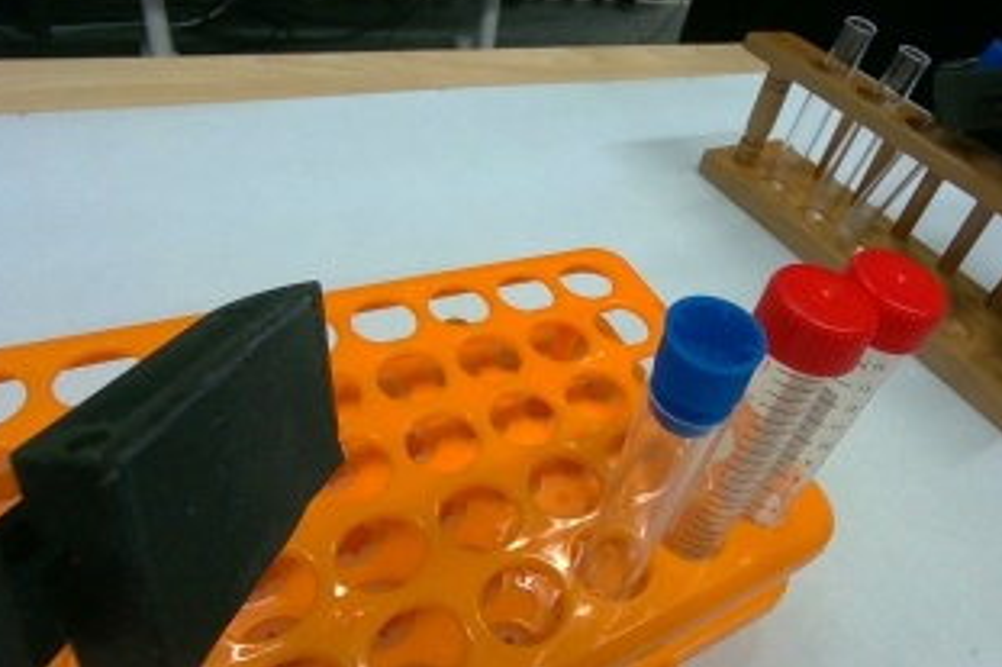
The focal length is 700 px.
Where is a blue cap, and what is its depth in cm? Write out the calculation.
Location: (710, 352)
Endpoints: (688, 437), (725, 300)
Size in the image = sqrt((725 - 688)**2 + (437 - 300)**2) = 142 px
True size ~ 2.3 cm
Distance from the camera = focal length * true size / size in the image = 700 * 2.3 / 142 = 11.3 cm
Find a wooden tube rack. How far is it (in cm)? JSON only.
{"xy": [977, 352], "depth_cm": 31.4}
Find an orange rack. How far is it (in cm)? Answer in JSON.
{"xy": [491, 356], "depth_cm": 20.4}
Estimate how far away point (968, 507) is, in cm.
26.1
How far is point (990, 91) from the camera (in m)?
0.28
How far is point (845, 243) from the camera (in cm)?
36.1
